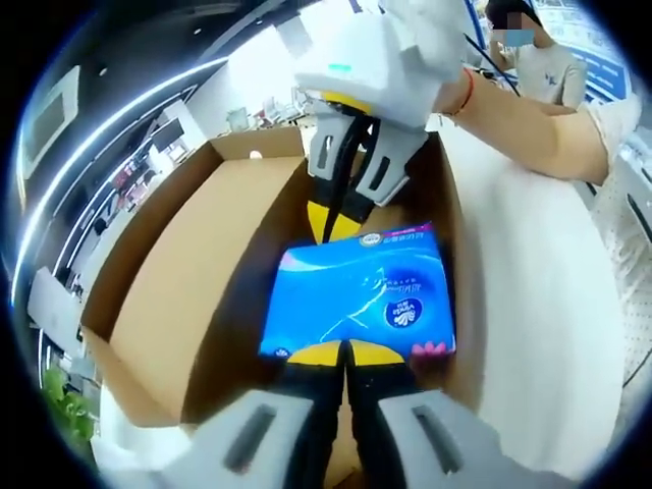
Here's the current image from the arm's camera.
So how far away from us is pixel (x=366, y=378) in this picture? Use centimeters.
7.1 cm
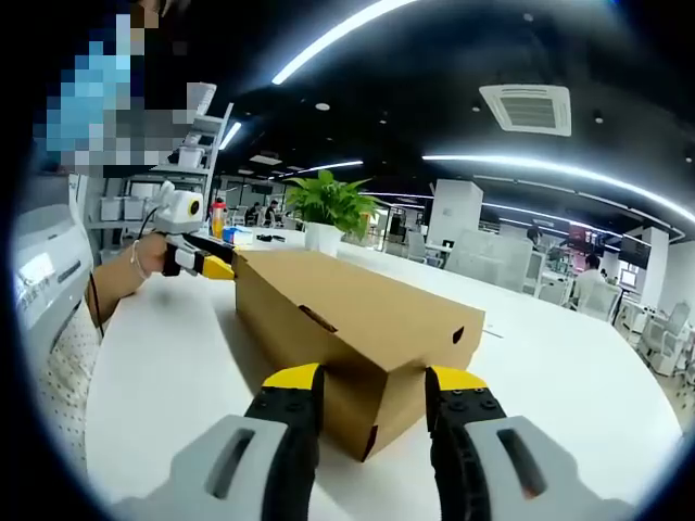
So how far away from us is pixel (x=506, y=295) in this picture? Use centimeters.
73.9 cm
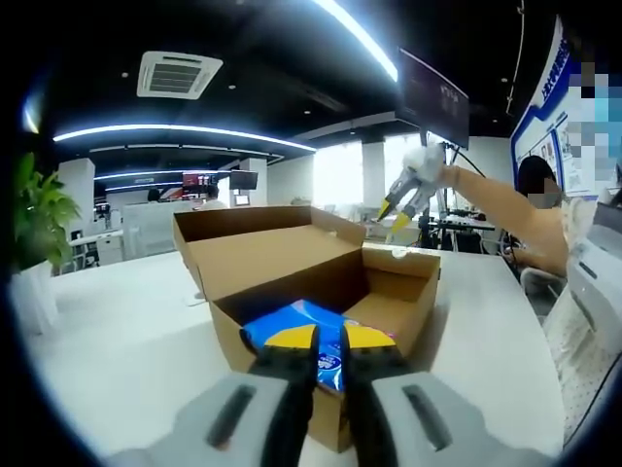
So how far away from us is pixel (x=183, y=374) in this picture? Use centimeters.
15.2 cm
